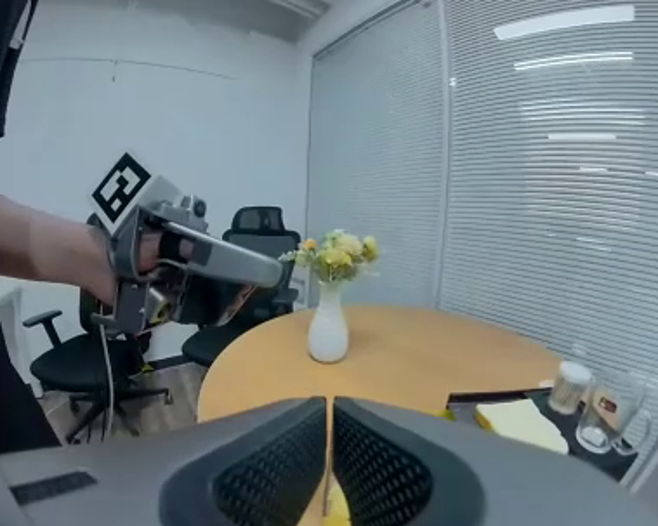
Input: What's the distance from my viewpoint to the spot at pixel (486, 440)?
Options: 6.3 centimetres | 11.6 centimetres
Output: 6.3 centimetres
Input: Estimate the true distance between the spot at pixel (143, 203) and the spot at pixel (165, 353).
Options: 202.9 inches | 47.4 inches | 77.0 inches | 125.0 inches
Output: 77.0 inches
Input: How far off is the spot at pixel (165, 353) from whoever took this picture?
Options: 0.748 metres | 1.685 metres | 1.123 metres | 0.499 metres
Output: 1.685 metres
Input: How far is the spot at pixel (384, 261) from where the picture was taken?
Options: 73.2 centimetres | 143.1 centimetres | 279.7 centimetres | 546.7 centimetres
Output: 143.1 centimetres
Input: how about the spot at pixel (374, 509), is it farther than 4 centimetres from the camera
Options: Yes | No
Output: Yes
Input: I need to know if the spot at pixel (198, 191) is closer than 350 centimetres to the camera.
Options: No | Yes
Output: Yes
